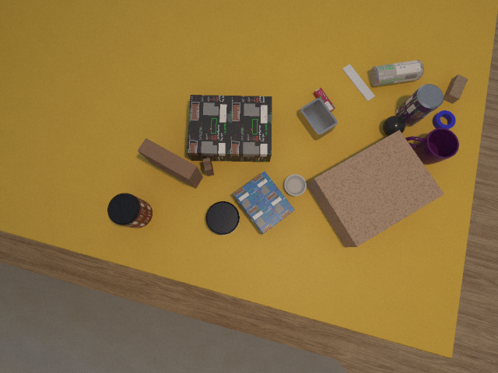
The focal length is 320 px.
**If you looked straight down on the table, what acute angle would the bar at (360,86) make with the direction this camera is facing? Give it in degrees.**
roughly 36 degrees

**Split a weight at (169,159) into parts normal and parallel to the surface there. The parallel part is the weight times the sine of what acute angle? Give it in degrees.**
roughly 0 degrees

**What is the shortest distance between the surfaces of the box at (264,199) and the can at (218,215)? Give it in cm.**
roughly 1.4 cm

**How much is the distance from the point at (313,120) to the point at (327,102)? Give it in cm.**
roughly 6.1 cm

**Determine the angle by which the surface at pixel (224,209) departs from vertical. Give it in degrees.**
roughly 90 degrees

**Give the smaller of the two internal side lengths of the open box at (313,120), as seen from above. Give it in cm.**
roughly 5.5 cm

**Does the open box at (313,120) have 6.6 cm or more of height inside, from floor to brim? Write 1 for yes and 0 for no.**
0

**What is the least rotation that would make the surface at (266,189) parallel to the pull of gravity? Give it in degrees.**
roughly 90 degrees

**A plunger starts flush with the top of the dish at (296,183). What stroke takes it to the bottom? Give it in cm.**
roughly 1.2 cm

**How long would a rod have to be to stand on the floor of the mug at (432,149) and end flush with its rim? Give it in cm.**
roughly 7.4 cm

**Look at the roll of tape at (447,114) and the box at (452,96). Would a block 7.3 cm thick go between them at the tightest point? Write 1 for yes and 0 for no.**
0

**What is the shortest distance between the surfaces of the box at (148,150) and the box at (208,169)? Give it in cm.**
roughly 1.2 cm

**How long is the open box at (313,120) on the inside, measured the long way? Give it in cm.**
roughly 7.8 cm

